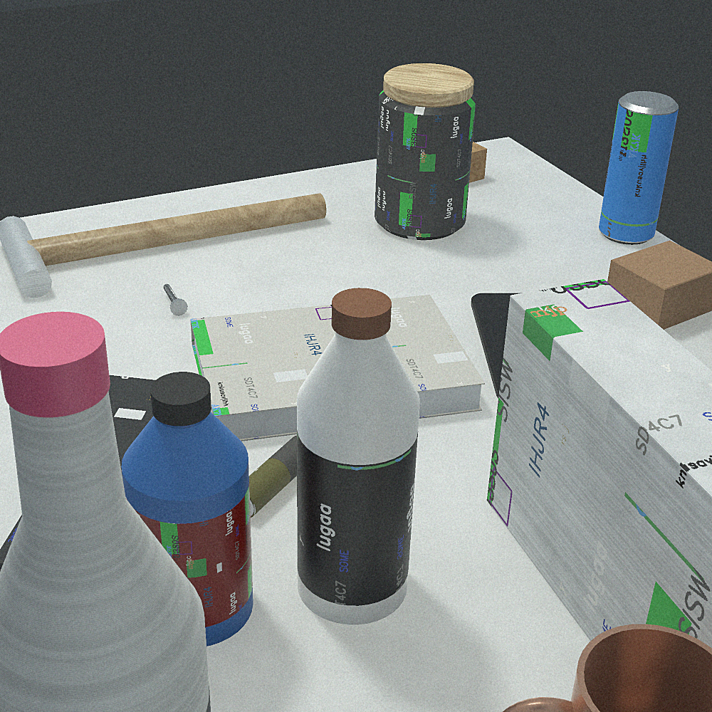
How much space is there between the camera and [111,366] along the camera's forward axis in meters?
0.853

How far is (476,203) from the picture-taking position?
112.2 centimetres

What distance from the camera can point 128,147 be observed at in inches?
142.55

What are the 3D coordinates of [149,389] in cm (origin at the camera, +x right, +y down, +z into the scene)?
(-14.1, 2.3, 75.7)

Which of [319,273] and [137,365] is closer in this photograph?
[137,365]

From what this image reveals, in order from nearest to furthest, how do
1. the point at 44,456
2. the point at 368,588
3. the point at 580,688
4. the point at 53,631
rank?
1. the point at 44,456
2. the point at 53,631
3. the point at 580,688
4. the point at 368,588

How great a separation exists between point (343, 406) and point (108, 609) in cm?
23.5

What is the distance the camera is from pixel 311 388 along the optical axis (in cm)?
57.4

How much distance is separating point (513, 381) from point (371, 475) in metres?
0.129

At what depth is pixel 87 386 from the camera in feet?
1.028

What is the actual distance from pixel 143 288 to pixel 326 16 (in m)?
4.268

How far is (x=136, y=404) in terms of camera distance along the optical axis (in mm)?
743

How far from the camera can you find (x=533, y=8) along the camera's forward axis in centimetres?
518.1

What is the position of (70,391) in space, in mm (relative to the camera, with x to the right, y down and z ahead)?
(-80, 10, 310)

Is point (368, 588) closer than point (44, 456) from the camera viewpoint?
No

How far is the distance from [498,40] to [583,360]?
4389mm

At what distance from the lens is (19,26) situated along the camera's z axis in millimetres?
4720

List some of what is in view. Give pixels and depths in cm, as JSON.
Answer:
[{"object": "jar", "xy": [424, 150], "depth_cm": 99.5}, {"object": "box", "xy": [664, 283], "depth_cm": 90.3}]
